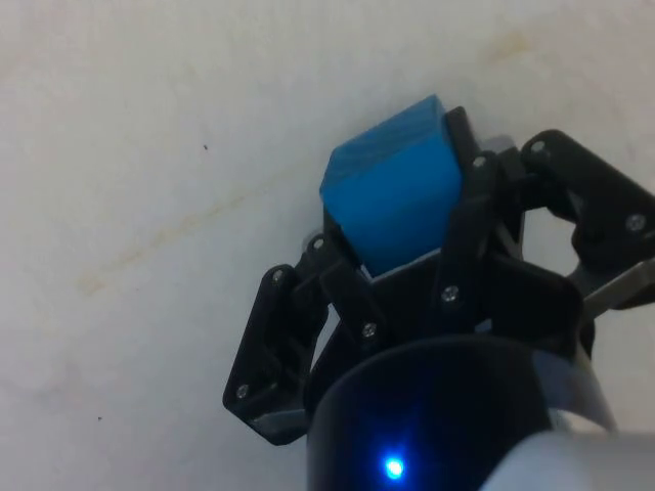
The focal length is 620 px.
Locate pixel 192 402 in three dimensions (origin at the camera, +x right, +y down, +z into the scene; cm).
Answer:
(-9.4, 10.1, 43.1)

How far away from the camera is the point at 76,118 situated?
336 millimetres

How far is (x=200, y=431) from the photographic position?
0.44 m

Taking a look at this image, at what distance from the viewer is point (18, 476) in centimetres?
49.7

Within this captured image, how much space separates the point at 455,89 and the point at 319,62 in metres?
0.07

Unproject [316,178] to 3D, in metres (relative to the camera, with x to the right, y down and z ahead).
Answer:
(-0.007, -0.042, 0.334)

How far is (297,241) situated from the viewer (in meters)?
0.36

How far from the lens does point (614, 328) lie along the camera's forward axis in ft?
1.16

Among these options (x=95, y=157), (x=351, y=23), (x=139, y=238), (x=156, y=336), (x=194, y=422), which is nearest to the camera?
(x=351, y=23)

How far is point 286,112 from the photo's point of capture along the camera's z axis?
31.8 centimetres

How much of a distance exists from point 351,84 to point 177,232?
13.5cm

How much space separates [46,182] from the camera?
0.36 metres

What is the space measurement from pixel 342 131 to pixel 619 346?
0.659 feet

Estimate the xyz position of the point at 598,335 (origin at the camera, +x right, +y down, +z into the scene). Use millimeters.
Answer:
(153, 45, 357)

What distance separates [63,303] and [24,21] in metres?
0.17

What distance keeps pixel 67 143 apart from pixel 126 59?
6.3 cm

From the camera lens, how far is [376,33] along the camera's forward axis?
292 millimetres

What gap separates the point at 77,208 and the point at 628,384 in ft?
1.11

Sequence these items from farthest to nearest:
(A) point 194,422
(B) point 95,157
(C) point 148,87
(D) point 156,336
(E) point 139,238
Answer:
(A) point 194,422, (D) point 156,336, (E) point 139,238, (B) point 95,157, (C) point 148,87

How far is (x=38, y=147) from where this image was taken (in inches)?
13.73

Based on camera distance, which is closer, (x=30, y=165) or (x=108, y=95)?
(x=108, y=95)

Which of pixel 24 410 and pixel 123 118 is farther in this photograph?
pixel 24 410

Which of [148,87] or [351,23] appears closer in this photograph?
[351,23]
